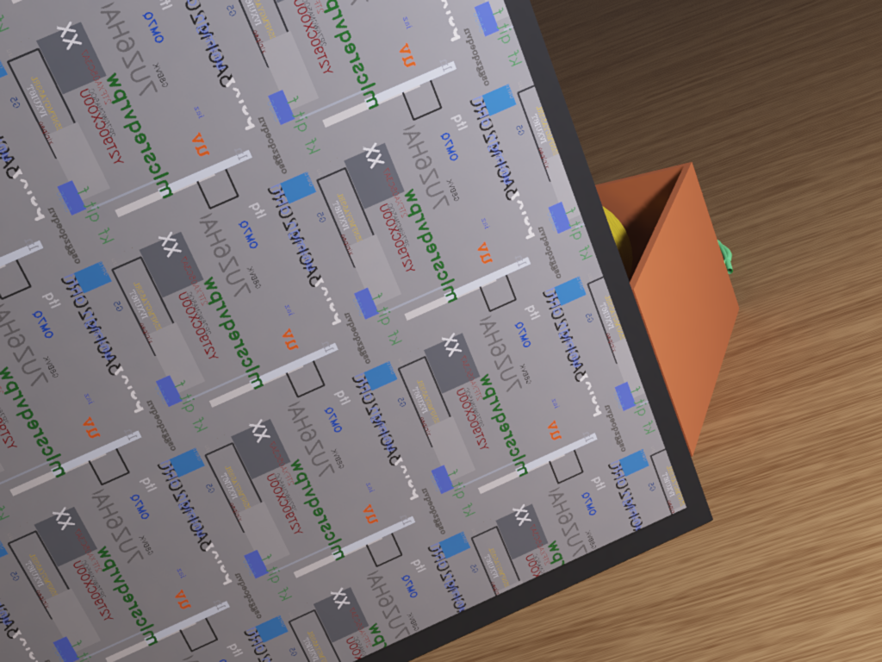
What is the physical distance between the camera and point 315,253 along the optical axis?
51.9cm

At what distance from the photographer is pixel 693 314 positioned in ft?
3.121

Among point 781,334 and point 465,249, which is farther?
point 781,334

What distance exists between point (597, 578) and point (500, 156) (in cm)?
36.2

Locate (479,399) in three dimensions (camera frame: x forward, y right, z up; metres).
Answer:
(0.550, 0.015, -0.026)

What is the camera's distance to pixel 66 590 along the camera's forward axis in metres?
0.539

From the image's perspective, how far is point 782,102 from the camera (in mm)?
1445

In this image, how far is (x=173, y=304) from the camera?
51.4cm

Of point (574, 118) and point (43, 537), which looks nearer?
point (43, 537)

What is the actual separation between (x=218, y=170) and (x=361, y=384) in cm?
9.7

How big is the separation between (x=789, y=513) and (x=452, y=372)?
0.331 m

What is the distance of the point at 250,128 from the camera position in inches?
19.69

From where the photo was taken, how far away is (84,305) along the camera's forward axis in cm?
50.7

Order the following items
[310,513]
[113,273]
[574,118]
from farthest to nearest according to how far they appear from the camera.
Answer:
[574,118] → [310,513] → [113,273]

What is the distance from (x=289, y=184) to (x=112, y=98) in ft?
0.223

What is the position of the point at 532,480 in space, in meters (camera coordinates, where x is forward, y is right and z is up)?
(0.566, 0.036, -0.059)

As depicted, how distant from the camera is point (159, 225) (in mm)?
504

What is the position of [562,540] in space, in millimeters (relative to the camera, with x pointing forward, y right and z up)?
(577, 49, -84)

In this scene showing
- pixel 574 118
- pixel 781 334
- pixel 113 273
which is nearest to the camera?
pixel 113 273

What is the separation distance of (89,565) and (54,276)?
11.4 cm

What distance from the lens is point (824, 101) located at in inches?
55.10

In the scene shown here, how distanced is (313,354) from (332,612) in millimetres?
108

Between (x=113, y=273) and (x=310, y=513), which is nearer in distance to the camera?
(x=113, y=273)
